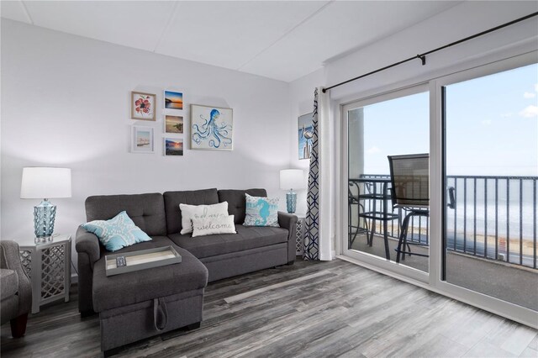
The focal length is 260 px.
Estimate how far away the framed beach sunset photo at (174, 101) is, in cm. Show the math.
Endpoints: (173, 91), (173, 109)
True size: about 22.9 cm
Size in pixels = 109 - 91 = 18 px
Depth = focal length * true size / size in pixels = 260 * 22.9 / 18 = 330.8 cm
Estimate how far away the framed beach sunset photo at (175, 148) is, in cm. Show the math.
Endpoints: (164, 146), (183, 146)
True size: about 24.2 cm
Size in pixels = 183 - 164 = 19 px
Depth = focal length * true size / size in pixels = 260 * 24.2 / 19 = 331.2 cm
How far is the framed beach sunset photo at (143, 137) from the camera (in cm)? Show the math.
Endpoints: (142, 126), (142, 152)
True size: about 30.9 cm
Size in pixels = 152 - 126 = 26 px
Depth = focal length * true size / size in pixels = 260 * 30.9 / 26 = 309.0 cm
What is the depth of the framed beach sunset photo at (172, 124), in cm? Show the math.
Endpoints: (164, 124), (183, 124)
True size: about 24.0 cm
Size in pixels = 183 - 164 = 19 px
Depth = focal length * true size / size in pixels = 260 * 24.0 / 19 = 328.4 cm
